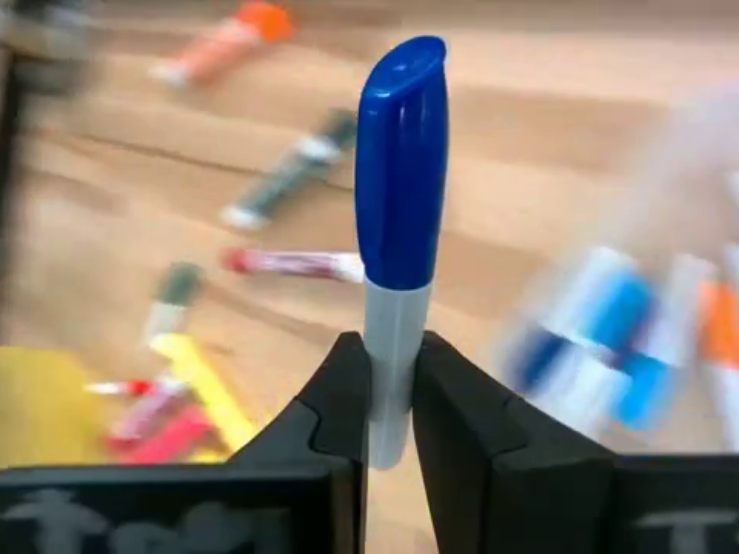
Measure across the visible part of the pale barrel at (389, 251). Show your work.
Actual span: about 1.2 cm
Edges: (359, 250), (436, 253)
Apparent span = sqrt((436 - 359)^2 + (253 - 250)^2) = 77 px
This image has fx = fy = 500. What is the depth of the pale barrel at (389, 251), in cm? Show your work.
Distance = focal length * actual span / apparent span = 500 * 1.2 / 77 = 7.8 cm
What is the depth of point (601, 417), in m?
0.247
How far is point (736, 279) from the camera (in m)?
0.221
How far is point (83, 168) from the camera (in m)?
0.508
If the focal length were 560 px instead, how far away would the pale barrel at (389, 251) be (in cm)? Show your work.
Distance = focal length * actual span / apparent span = 560 * 1.2 / 77 = 8.7 cm
